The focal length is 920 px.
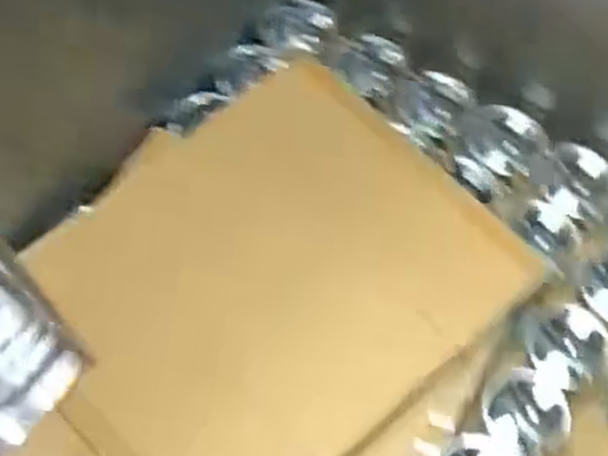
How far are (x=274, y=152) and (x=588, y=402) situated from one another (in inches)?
21.19

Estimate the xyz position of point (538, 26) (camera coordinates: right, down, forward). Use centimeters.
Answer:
(28.4, -24.7, 110.6)

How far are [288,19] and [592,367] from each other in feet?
1.998

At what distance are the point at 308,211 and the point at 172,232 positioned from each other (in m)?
0.214

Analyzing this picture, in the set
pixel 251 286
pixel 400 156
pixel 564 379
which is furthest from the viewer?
pixel 251 286

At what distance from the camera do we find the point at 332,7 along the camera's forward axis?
4.024 ft

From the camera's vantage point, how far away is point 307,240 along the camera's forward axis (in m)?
1.249

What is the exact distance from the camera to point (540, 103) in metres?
1.176

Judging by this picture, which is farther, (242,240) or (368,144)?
(242,240)

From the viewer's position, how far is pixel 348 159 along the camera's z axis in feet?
3.982

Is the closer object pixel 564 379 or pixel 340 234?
pixel 564 379

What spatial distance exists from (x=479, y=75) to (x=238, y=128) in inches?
13.17

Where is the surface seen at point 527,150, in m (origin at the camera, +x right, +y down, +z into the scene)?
(0.276, -0.098, 1.121)

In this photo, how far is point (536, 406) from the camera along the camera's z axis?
951 mm

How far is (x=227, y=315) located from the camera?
1287 millimetres

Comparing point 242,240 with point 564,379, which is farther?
point 242,240

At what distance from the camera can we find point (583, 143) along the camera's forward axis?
1.106m

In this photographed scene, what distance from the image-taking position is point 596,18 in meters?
1.052

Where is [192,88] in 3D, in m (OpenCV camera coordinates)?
(-0.132, -0.168, 1.171)

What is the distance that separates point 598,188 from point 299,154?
0.401 metres

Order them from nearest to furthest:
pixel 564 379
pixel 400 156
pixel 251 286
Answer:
pixel 564 379 → pixel 400 156 → pixel 251 286

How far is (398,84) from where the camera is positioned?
1.201m

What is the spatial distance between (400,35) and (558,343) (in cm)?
46.5
